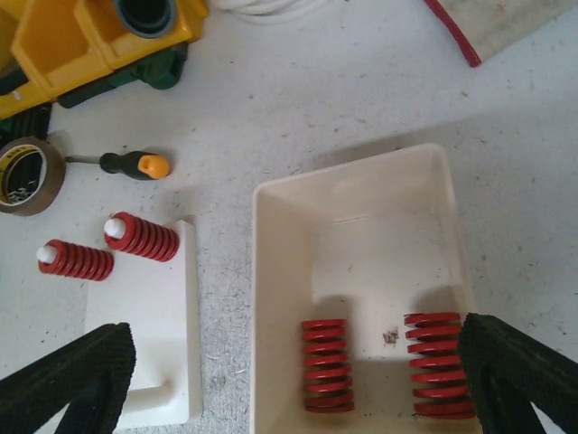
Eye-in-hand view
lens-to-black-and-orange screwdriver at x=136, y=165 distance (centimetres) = 34.0
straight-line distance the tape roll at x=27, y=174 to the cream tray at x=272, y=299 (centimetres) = 42.0
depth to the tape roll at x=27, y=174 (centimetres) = 44.7
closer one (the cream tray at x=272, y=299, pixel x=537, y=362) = pixel x=537, y=362
